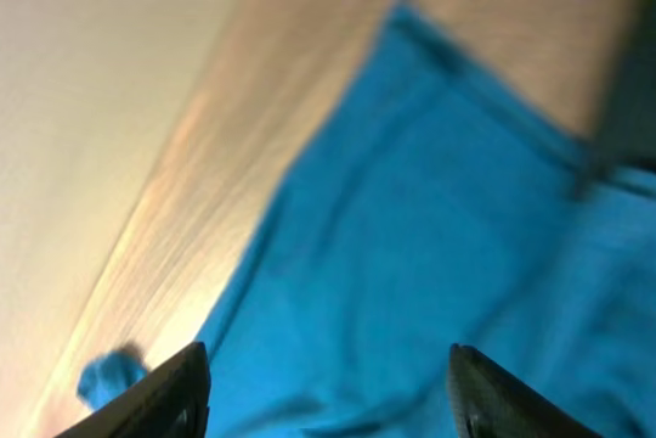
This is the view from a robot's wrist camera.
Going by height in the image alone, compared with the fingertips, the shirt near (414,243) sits higher.
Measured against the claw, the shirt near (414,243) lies right.
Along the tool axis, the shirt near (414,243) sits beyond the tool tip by 7.1 inches.
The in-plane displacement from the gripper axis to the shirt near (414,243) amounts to 2.1 inches to the right and 2.5 inches down.
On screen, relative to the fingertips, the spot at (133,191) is higher.
